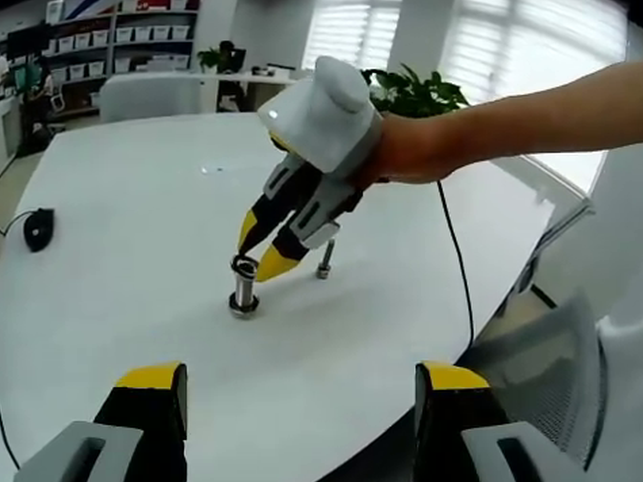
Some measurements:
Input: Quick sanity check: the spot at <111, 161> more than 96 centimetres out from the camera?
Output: No
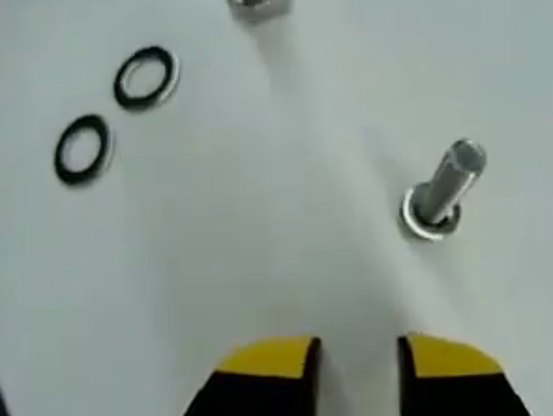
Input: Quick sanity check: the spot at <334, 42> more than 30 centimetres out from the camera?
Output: No
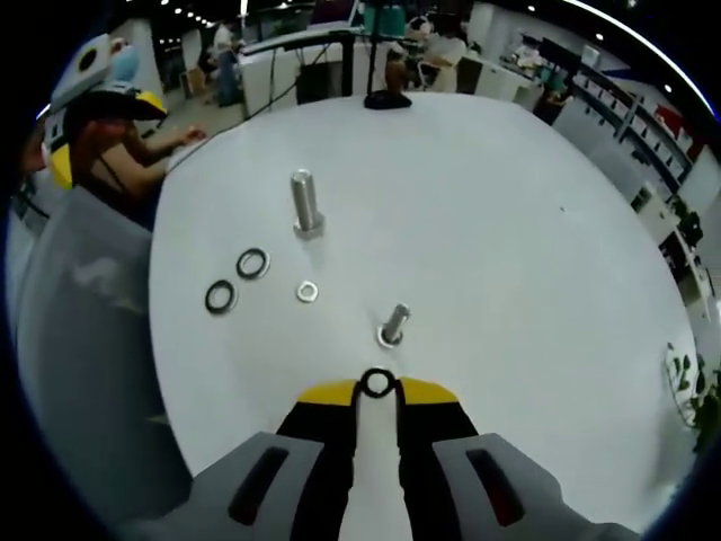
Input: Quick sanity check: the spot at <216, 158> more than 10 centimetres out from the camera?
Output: Yes
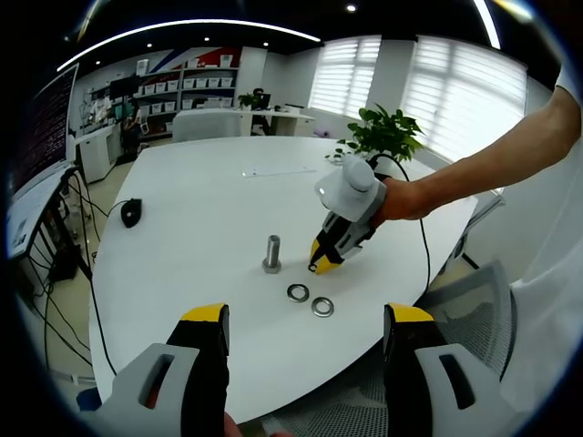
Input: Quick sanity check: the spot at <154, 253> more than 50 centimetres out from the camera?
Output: No
